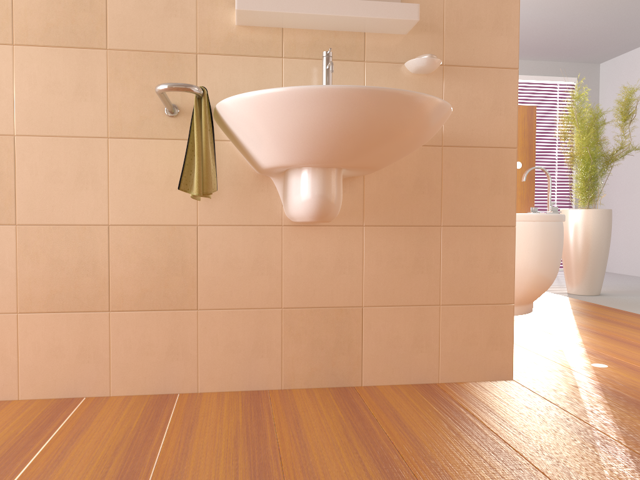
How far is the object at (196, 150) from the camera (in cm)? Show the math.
Opposite edges: (205, 88), (186, 192)
True span ~ 30.1 cm
Span in the image = sqrt((205 - 186)**2 + (192 - 88)**2) = 106 px
Focal length ~ 550 px
Depth = focal length * true span / span in the image = 550 * 30.1 / 106 = 156.2 cm
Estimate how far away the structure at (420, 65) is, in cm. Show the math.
Opposite edges: (408, 70), (440, 59)
True span ~ 10.8 cm
Span in the image = sqrt((440 - 408)**2 + (70 - 59)**2) = 34 px
Depth = focal length * true span / span in the image = 550 * 10.8 / 34 = 174.7 cm
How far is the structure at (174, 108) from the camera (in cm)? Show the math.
Opposite edges: (155, 92), (202, 92)
True span ~ 13.3 cm
Span in the image = 202 - 155 = 47 px
Depth = focal length * true span / span in the image = 550 * 13.3 / 47 = 155.6 cm
